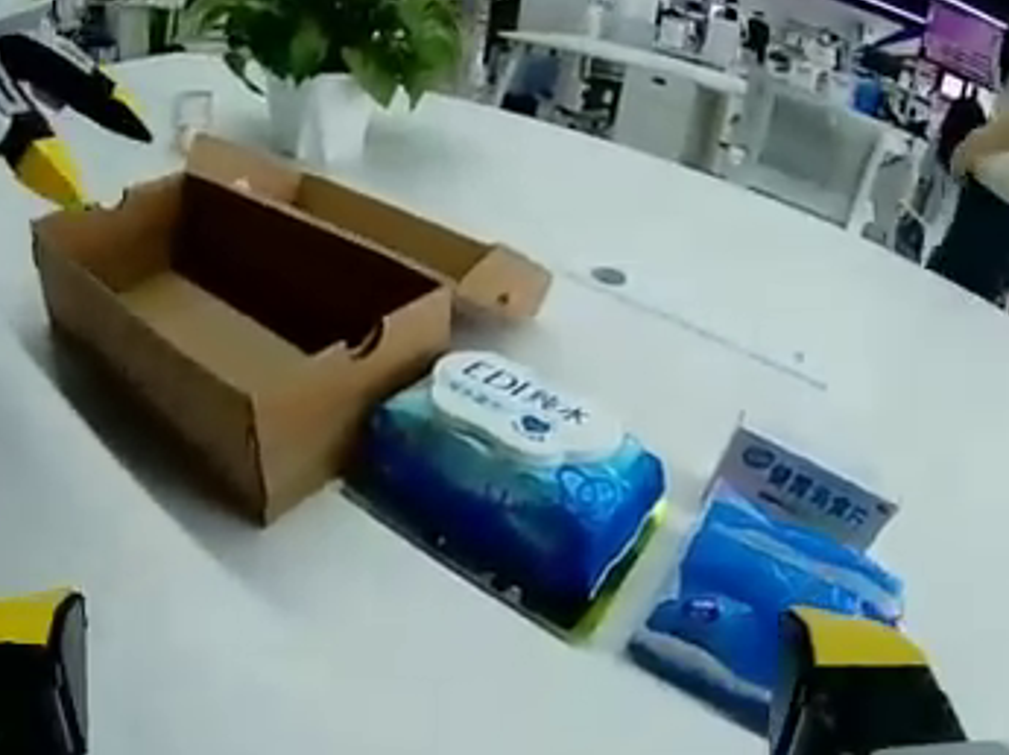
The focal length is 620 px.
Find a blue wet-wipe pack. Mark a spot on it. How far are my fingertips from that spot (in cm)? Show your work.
Where the fingertips would meet: at (480, 573), depth ≈ 12.8 cm
Blue wet-wipe pack: at (516, 481), depth ≈ 28.3 cm
Ahead = object depth - fingertip depth = 28.3 - 12.8 = 15.5 cm
Right of the fingertips ≈ 3.0 cm
Down from the fingertips ≈ 2.0 cm
Total distance = √(ahead² + right² + down²) = √(15.5² + 3.0² + 2.0²) = 15.9 cm
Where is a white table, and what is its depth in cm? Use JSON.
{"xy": [346, 738], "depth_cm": 21.5}
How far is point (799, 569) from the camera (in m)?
0.231
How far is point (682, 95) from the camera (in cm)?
291.0
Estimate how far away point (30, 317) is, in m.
0.444
